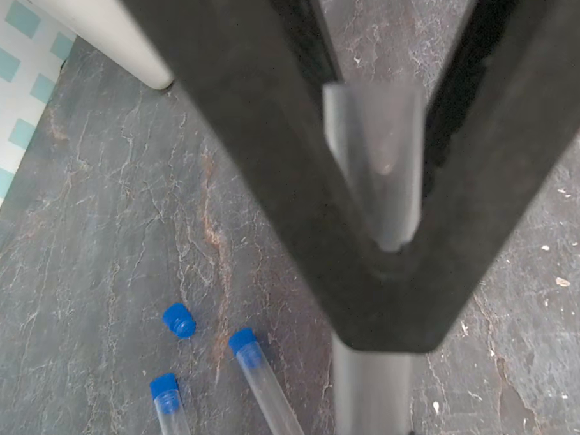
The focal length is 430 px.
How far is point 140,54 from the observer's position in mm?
407

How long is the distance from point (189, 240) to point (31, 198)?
237 millimetres

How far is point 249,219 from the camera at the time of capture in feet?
1.076

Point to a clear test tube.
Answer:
(374, 397)

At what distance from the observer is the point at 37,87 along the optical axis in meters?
0.602

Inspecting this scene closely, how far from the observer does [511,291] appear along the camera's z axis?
0.684ft

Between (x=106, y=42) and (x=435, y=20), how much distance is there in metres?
0.268

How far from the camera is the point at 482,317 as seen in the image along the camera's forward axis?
212mm

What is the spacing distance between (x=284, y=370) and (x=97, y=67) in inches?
16.57

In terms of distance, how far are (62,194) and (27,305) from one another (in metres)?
0.104

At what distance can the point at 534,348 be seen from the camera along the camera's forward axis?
19.3 centimetres

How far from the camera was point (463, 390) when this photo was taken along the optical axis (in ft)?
0.672

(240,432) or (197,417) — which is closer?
(240,432)

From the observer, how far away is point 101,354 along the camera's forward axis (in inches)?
14.06

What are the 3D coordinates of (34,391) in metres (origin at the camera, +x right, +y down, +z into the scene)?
(-0.195, 0.129, 0.380)

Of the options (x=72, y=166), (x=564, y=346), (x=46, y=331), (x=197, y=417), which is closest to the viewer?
(x=564, y=346)

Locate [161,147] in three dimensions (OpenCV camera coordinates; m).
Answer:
(-0.110, -0.059, 0.418)

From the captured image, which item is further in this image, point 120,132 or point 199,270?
point 120,132
